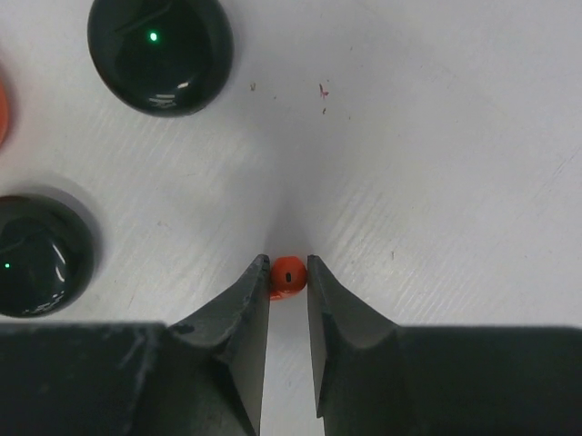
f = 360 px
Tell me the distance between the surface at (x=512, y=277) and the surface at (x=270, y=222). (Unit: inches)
It comes to 4.4 in.
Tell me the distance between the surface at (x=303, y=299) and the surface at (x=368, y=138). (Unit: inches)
It comes to 2.9 in.
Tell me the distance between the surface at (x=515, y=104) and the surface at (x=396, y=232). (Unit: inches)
It comes to 2.8 in.
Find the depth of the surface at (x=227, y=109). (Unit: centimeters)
Looks like 13.9 cm.
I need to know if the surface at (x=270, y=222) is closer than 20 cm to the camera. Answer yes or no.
Yes
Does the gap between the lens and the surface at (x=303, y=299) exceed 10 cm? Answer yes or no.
Yes
